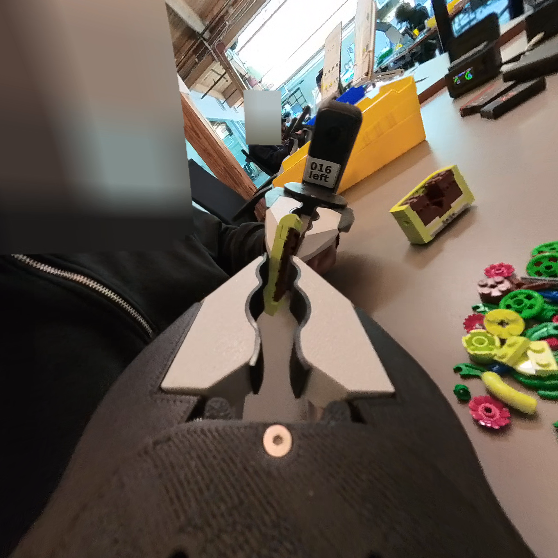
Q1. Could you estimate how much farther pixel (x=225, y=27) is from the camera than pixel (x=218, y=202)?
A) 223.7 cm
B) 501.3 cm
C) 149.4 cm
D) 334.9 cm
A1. D

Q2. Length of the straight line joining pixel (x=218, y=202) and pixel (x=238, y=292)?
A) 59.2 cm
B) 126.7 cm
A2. B

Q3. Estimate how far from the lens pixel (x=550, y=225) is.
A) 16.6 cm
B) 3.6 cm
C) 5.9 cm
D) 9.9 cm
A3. A

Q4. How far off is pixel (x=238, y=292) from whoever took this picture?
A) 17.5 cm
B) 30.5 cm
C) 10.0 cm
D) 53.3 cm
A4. C

